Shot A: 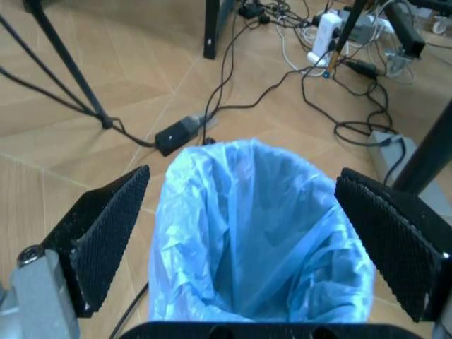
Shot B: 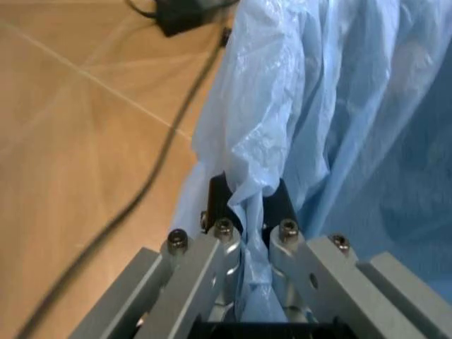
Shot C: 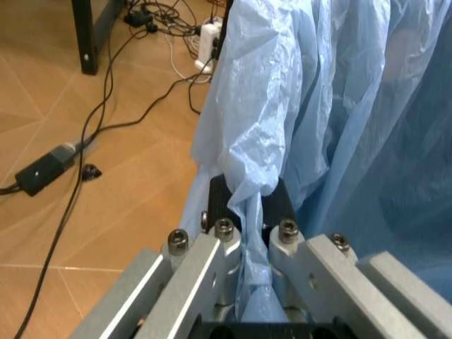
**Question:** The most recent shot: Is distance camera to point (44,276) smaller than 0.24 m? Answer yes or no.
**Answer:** No

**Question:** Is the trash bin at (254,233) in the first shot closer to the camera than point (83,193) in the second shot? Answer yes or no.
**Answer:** No

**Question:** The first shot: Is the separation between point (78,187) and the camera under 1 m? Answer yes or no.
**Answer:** Yes

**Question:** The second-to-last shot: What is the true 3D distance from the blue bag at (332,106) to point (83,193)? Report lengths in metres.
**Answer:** 0.314 m

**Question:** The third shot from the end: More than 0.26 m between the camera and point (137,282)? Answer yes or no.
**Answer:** Yes

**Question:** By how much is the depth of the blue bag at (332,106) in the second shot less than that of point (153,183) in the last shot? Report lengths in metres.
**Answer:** 0.560 m

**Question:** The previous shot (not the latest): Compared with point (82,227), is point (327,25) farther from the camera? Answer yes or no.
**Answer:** No

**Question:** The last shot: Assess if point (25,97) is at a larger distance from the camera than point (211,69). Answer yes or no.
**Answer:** No

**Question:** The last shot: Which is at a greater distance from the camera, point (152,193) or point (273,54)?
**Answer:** Point (152,193)

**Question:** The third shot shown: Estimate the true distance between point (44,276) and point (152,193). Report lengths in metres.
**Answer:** 0.288 m

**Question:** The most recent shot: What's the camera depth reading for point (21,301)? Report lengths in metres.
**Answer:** 0.463 m

